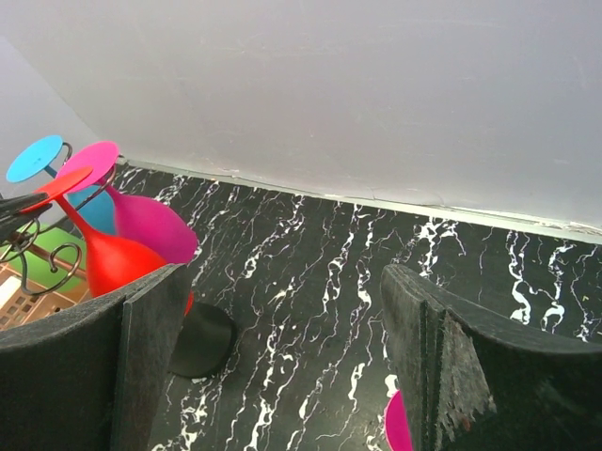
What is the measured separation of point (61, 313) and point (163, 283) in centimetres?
3.5

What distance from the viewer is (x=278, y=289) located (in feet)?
2.09

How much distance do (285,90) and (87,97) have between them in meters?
0.54

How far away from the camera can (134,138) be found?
911mm

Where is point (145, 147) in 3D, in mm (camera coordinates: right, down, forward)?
(-394, -204, 927)

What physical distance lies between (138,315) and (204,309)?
1.815 ft

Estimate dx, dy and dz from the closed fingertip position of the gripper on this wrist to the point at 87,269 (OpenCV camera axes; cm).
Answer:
(-19.6, 2.2, 20.0)

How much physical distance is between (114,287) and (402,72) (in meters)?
0.43

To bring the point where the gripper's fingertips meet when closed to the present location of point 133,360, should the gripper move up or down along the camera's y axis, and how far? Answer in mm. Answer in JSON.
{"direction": "down", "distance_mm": 19}

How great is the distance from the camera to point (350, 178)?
0.70 metres

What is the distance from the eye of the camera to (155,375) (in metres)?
0.12

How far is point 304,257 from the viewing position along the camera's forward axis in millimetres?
660

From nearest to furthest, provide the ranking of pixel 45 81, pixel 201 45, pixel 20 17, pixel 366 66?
pixel 366 66 → pixel 201 45 → pixel 20 17 → pixel 45 81

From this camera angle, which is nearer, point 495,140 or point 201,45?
point 495,140

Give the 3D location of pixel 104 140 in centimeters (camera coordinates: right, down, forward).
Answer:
(-52.7, -23.7, 98.2)

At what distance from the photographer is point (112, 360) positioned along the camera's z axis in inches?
3.53

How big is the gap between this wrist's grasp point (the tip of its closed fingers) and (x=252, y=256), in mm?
552

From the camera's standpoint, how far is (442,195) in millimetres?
643

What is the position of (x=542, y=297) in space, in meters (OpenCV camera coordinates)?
(0.338, 0.096, 0.514)

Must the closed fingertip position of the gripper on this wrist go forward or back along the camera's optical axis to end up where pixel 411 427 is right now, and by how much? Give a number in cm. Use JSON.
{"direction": "back", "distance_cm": 3.4}

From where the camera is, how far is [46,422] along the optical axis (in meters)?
0.07

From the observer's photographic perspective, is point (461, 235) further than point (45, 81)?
No

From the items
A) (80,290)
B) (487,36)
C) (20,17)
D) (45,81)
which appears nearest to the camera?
(487,36)

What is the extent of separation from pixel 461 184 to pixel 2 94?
0.95m

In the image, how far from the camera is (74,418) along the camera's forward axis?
0.07m

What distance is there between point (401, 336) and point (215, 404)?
0.51m
